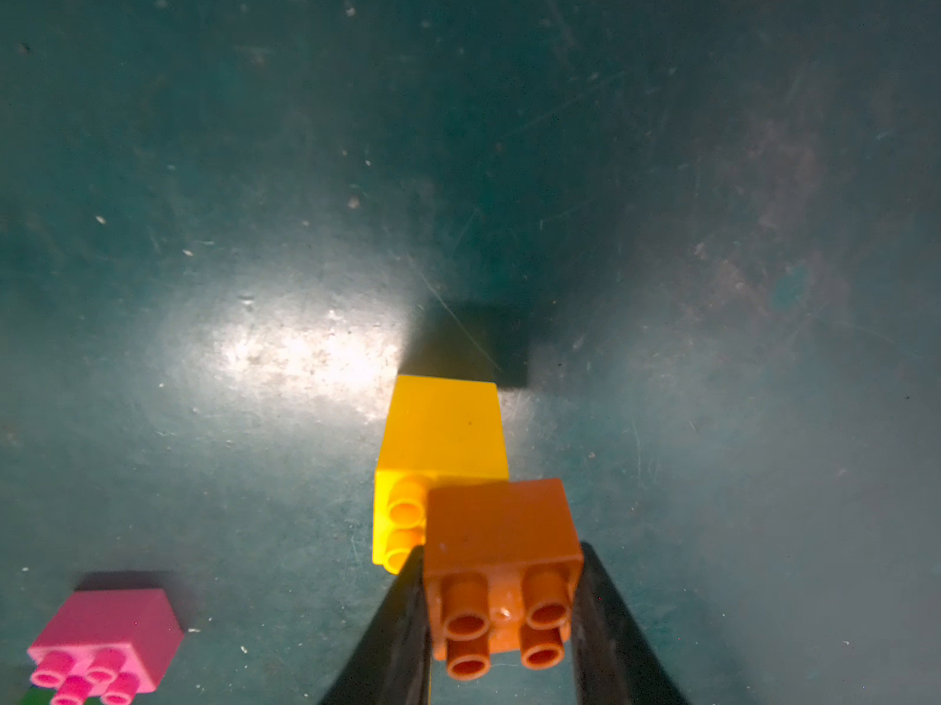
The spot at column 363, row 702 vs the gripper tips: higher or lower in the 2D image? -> lower
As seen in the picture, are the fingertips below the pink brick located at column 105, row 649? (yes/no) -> no
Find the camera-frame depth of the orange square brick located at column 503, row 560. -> 7.2 cm
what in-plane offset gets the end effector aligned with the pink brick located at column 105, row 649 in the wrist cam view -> left 13.6 cm; down 6.5 cm
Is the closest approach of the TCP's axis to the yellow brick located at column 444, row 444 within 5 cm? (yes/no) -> yes
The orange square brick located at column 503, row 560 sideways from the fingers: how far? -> right 0.2 cm
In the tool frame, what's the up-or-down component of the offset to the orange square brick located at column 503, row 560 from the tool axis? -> up 2.4 cm
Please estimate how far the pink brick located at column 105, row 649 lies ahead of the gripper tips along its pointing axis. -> 1.7 cm
